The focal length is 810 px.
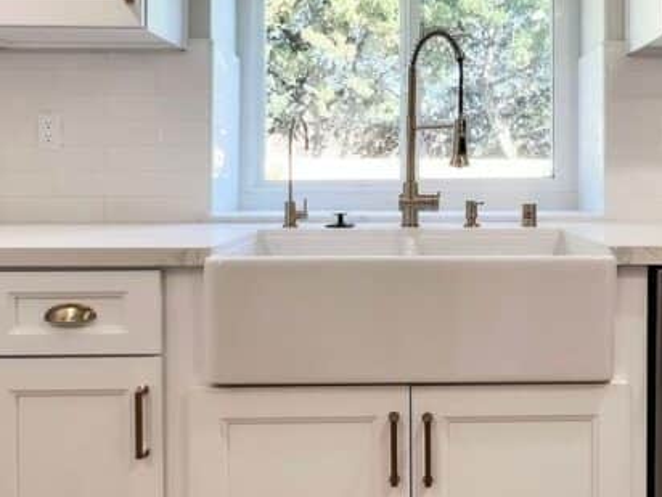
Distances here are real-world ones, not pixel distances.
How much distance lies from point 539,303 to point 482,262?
13 centimetres

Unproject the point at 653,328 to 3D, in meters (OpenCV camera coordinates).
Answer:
(0.65, 0.16, 1.55)

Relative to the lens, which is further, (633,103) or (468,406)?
(633,103)

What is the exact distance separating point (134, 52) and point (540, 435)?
4.82ft

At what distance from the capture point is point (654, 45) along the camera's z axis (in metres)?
1.97

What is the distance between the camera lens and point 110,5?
190 centimetres

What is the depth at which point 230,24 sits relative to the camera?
2436mm

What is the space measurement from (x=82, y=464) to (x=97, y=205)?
2.70 feet

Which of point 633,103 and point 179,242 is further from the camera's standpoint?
point 633,103

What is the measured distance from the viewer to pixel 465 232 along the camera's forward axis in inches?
78.3

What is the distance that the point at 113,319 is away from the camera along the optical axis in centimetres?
166

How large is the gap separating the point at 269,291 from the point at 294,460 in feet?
1.12

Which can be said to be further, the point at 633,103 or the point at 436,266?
the point at 633,103

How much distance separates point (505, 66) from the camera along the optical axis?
2.45 m

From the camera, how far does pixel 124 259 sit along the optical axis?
64.4 inches

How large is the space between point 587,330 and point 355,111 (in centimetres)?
121

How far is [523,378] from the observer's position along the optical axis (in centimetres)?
154

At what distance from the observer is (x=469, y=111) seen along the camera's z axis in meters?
2.47

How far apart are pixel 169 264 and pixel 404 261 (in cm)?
47

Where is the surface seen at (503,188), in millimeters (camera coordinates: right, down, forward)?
(541, -186, 2432)

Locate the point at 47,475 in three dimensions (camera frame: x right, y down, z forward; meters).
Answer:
(-0.53, 0.43, 1.68)
